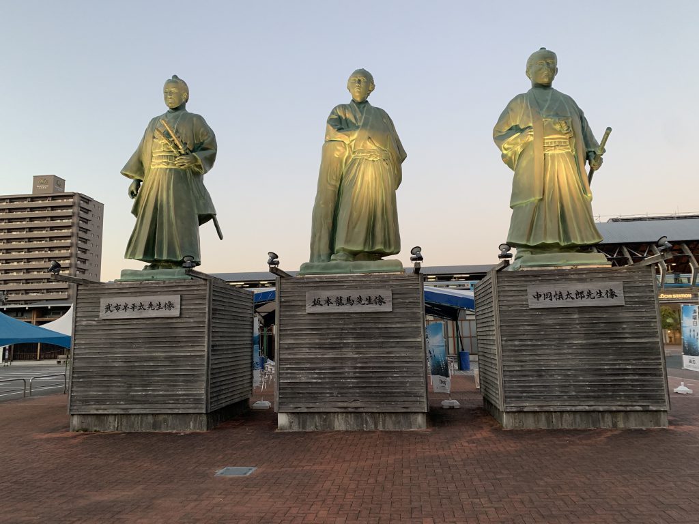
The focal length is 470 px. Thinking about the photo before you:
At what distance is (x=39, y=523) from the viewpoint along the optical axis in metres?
4.31

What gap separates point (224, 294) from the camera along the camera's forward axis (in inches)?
366

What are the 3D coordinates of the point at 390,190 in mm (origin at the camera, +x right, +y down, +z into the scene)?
(787, -1360, 8969)

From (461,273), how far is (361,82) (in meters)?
28.3

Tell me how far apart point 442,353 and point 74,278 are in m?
8.47

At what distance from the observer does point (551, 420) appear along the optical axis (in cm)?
780

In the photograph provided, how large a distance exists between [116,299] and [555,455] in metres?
7.74

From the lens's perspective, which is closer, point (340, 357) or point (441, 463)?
point (441, 463)

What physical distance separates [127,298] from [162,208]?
6.17ft

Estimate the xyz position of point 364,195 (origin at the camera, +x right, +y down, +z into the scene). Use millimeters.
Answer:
(277, -1256, 8875)

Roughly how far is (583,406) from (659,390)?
48.6 inches

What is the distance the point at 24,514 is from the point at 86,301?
4.98m

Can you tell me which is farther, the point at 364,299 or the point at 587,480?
the point at 364,299

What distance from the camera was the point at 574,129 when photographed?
8.70 meters

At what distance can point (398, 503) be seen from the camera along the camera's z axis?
4.61 m

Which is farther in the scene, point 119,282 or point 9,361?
point 9,361

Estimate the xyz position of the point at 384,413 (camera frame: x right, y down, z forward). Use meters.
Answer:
(0.60, 2.57, 8.00)

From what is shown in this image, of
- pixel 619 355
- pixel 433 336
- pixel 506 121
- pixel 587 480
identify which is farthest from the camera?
pixel 433 336

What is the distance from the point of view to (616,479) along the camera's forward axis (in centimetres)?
511

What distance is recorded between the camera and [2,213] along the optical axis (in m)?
71.4

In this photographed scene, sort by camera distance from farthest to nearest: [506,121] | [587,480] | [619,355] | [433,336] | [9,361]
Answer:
[9,361]
[433,336]
[506,121]
[619,355]
[587,480]

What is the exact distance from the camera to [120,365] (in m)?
8.61

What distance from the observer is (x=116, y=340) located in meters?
8.69
